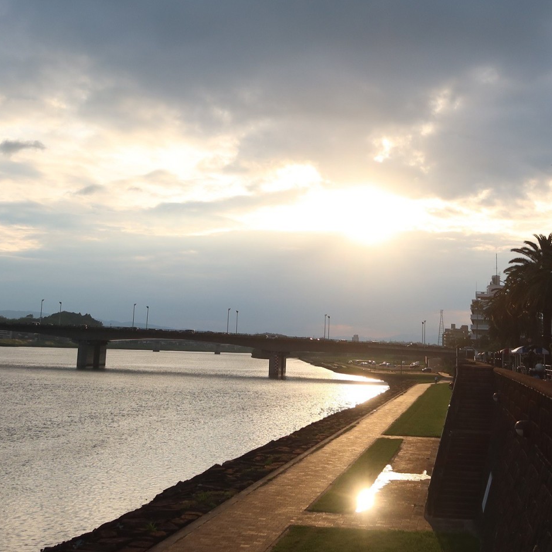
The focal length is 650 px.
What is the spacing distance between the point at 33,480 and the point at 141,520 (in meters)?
13.2

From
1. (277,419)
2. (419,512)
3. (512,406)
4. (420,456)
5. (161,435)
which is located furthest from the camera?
(277,419)

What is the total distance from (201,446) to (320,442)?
9527 millimetres

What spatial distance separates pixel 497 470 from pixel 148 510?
13.3 metres

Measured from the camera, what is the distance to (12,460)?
39367mm

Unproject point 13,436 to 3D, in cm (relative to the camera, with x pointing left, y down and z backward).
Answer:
(1949, 1194, -4836)

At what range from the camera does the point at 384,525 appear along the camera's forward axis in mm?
21616

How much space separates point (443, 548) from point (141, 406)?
58.4 metres

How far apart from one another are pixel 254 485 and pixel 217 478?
432 centimetres

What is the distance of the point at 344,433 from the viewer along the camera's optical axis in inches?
1876

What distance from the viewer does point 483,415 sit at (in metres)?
26.0

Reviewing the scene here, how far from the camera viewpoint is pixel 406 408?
66.5m

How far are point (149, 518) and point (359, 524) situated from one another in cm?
782

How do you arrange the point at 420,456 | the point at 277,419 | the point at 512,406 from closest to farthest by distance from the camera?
the point at 512,406 < the point at 420,456 < the point at 277,419

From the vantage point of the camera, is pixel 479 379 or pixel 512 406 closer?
pixel 512 406

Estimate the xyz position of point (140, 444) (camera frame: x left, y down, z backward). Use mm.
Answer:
(9770, 12193, -47135)

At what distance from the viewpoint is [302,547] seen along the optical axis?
61.3 feet

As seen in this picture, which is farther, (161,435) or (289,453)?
(161,435)

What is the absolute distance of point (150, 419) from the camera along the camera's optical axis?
62.3 meters

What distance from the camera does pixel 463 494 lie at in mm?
23008

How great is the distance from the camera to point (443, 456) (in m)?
24.2

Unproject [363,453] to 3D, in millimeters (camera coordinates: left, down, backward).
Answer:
(-5032, 10218, -37377)

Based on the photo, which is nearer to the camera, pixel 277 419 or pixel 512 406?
pixel 512 406
